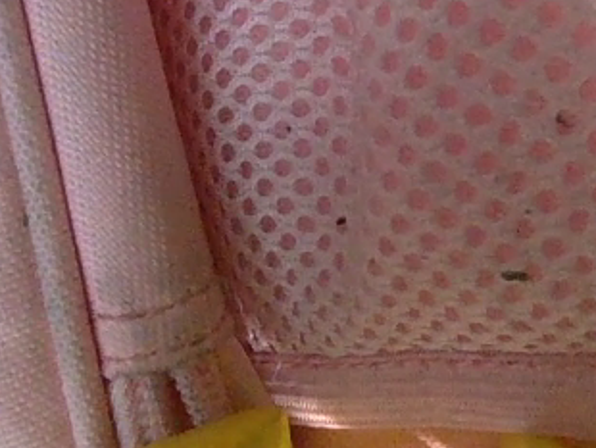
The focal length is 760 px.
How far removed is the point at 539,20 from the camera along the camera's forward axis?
61 millimetres

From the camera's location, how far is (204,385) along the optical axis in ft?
0.288

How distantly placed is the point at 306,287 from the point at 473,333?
0.019 m

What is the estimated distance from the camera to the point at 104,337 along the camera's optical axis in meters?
0.084

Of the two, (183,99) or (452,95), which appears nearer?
(452,95)

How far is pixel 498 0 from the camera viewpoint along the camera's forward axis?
62 millimetres

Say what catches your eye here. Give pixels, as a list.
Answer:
- mesh side pocket [491,79]

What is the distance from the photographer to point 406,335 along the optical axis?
0.254ft

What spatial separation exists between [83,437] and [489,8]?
0.062 m

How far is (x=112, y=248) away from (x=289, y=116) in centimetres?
2.3

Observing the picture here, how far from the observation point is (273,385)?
9.0cm

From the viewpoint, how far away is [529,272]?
0.068m

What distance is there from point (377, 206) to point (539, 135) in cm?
1.7

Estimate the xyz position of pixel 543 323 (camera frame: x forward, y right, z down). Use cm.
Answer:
(7.0, 2.3, 0.9)

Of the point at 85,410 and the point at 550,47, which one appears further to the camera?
the point at 85,410

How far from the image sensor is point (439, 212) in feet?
0.229

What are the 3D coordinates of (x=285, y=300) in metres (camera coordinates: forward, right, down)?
(0.085, -0.001, 0.008)
